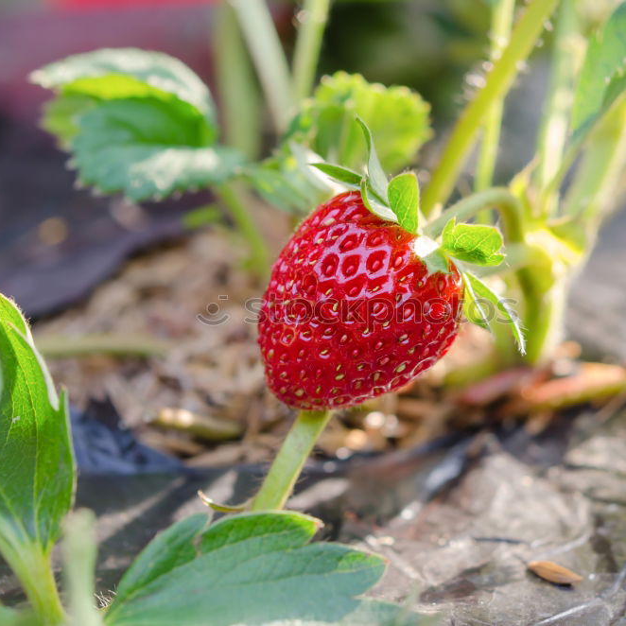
How wide does the hand have to open to take the green stalk at (290, 460)? [mm]
~5 millimeters
How wide does the hand have to open to take the ripe red strawberry? [mm]
~34 millimeters
For this photo, is the sunlit leaf at (122, 84) or the ripe red strawberry closer to the camera?
The ripe red strawberry
From the image, estimate how long the strawberry calyx at (430, 250) really is. [mm]
~43 millimeters
How far is the green stalk at (290, 460) from where the picture was taken? [mm]
~197 millimeters
